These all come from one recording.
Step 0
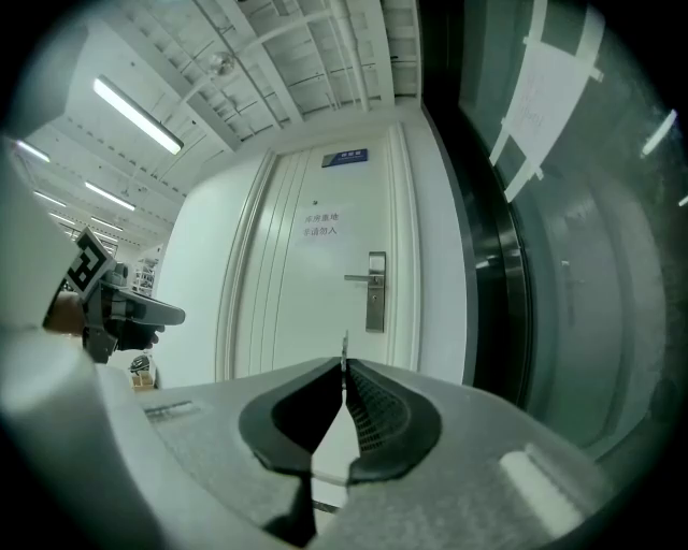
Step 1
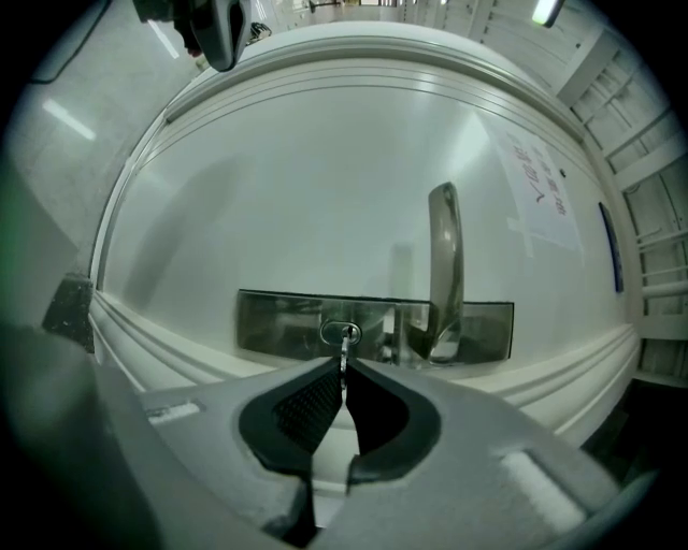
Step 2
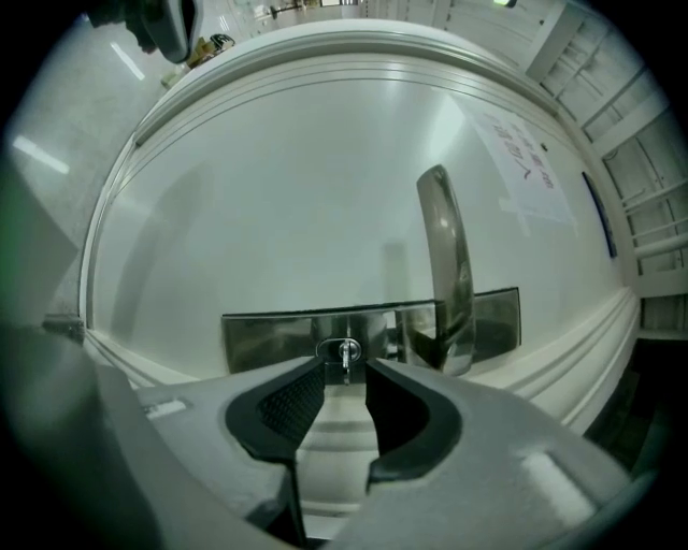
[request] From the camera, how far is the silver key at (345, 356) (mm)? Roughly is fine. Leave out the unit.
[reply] 132
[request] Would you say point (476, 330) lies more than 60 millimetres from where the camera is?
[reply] yes
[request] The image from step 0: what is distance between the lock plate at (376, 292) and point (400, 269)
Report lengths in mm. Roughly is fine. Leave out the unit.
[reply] 129
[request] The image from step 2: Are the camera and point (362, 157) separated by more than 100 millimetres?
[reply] yes
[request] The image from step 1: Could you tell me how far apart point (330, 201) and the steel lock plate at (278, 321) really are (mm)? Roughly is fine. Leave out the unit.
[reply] 146
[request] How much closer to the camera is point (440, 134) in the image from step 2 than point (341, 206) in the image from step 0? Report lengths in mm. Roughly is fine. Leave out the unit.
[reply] 617
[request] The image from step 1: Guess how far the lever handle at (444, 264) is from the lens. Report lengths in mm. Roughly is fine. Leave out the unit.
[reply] 97
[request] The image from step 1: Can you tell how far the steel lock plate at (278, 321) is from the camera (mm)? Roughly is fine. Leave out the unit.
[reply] 159
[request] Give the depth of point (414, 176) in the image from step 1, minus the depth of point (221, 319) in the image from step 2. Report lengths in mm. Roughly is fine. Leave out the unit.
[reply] 31
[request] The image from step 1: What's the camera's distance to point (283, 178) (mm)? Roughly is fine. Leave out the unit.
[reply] 193
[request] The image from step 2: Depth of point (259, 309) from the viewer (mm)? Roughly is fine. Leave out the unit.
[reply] 145
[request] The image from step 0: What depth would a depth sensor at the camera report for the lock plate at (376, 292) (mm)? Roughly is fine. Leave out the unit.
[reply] 627
